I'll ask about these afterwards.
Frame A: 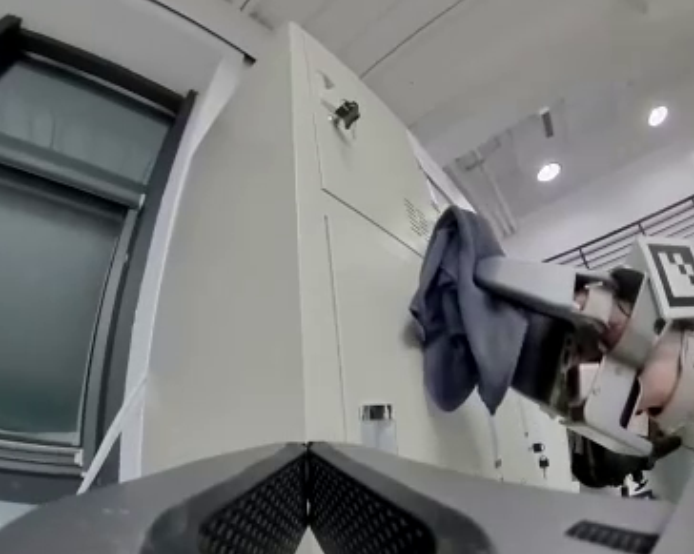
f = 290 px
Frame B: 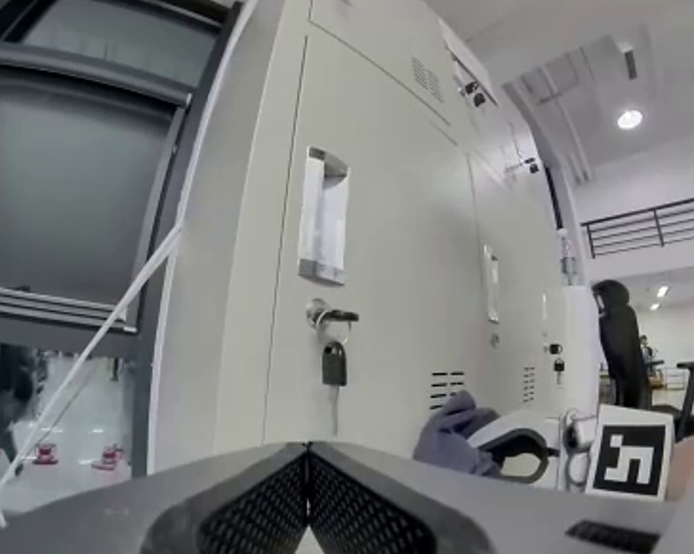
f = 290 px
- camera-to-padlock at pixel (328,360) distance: 16.2 centimeters.
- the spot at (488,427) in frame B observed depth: 26.1 centimeters.
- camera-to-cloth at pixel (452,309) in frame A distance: 25.1 centimeters.
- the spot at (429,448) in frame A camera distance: 23.0 centimeters.
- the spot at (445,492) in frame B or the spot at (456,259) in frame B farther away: The spot at (456,259) in frame B.
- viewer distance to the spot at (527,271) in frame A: 20.6 centimeters.
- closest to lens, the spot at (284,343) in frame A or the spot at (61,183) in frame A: The spot at (284,343) in frame A.
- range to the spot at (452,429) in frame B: 26.1 centimeters.
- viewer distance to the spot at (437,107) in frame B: 40.0 centimeters.
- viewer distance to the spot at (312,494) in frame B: 9.0 centimeters.
